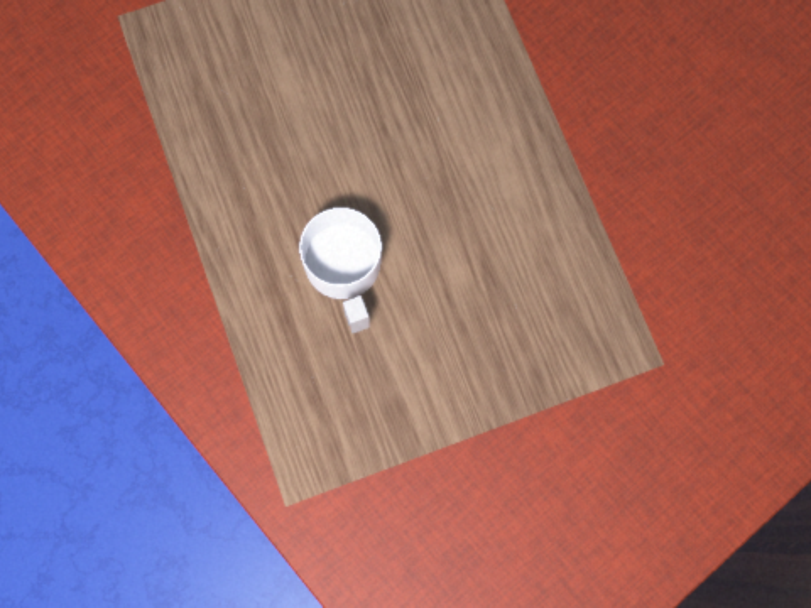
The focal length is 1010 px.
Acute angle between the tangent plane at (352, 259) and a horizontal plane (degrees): 0°
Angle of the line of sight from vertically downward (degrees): 13°
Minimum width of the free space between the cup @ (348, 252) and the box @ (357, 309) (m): 0.012 meters
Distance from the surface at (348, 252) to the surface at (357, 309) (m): 0.082 meters
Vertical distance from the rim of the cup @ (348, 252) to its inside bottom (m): 0.048 meters
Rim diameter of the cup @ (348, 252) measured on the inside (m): 0.072 meters
